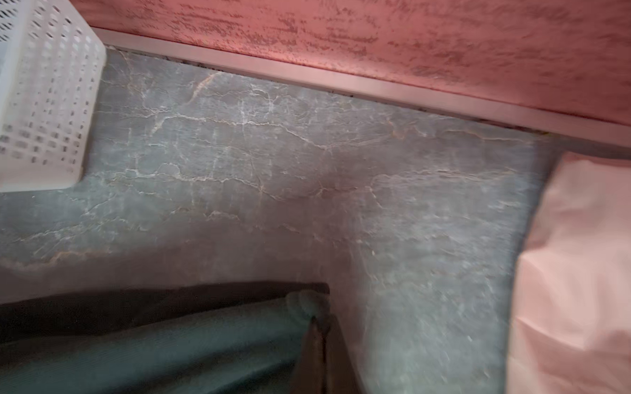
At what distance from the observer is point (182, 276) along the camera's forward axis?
0.27 metres

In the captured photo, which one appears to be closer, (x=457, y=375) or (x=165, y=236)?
(x=457, y=375)

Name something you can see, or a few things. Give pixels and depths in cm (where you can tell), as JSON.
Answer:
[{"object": "dark cloth", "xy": [150, 349]}, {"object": "pink shorts", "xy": [589, 283], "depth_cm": 18.5}, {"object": "white perforated basket", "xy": [40, 100], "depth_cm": 25.4}]

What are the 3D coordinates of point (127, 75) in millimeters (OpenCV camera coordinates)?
(-258, -157, 330)

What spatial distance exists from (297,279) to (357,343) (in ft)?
0.27

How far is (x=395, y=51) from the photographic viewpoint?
238mm

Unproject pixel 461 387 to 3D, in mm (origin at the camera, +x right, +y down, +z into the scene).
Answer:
(133, 162, 214)

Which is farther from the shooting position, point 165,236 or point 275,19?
point 165,236

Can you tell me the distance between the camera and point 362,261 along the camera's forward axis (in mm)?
244

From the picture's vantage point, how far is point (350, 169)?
0.26m

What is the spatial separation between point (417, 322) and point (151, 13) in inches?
18.01

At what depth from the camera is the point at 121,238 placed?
29.4cm

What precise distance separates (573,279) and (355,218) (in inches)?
7.16

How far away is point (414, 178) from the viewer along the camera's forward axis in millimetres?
248

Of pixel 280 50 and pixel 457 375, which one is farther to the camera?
pixel 280 50

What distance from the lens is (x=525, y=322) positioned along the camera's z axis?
201mm

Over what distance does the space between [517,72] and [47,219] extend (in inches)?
22.18

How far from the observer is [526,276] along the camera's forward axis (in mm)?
206
